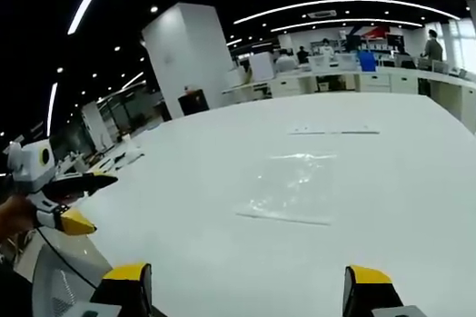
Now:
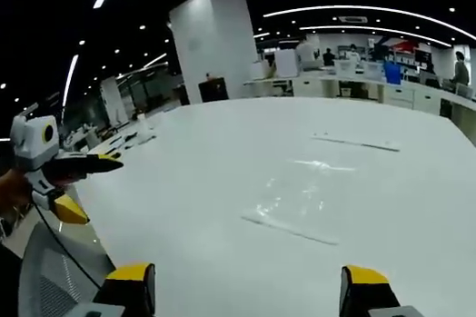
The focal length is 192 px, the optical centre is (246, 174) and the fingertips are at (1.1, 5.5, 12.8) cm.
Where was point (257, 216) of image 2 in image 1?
[250, 211]
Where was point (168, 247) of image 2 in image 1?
[168, 251]
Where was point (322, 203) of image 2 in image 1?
[311, 190]
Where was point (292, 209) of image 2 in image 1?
[282, 200]
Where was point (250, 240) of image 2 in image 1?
[246, 233]
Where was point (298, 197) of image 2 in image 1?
[286, 188]
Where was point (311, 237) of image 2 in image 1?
[304, 221]
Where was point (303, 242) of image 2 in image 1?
[297, 228]
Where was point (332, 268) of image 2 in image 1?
[328, 246]
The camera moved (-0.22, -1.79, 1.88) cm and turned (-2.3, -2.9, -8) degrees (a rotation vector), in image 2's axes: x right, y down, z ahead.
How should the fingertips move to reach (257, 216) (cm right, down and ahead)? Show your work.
Same point in image 1: (250, 211)
Lens distortion: small
With the camera's turn undone = (250, 211) rotated by (2.3, 2.9, 8) degrees = (255, 204)
Shift in y = 204 − 216 = -12 px
Pixels from centre = 204 − 174 = 30 px
Depth = (focal length × move down − pixels from centre × move ahead) / shift = (192 × (-1.79) − 30 × 1.88) / (-12) = (-343.68 − 56.4) / (-12) = -400.08 / (-12) = 33.3 cm
Right of the camera ≈ 2.0 cm
Down from the camera ≈ 7.6 cm
From the fingertips = (right, down, depth) − fingertips = (2.0, 7.6, 33.3) − (1.1, 5.5, 12.8) = (0.9, 2.1, 20.5) cm
Between the fingers? no
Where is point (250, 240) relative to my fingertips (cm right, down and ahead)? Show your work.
Same point in image 1: (246, 233)
Lens distortion: small
With the camera's turn undone = (246, 233) rotated by (2.3, 2.9, 8) degrees = (248, 225)
Shift in y = 225 − 240 = -15 px
Pixels from centre = 225 − 174 = 51 px
Depth = (focal length × move down − pixels from centre × move ahead) / shift = (192 × (-1.79) − 51 × 1.88) / (-15) = (-343.68 − 95.88) / (-15) = -439.56 / (-15) = 29.3 cm
Right of the camera ≈ 0.6 cm
Down from the camera ≈ 10.5 cm
From the fingertips = (right, down, depth) − fingertips = (0.6, 10.5, 29.3) − (1.1, 5.5, 12.8) = (-0.5, 5.0, 16.5) cm
Between the fingers? no
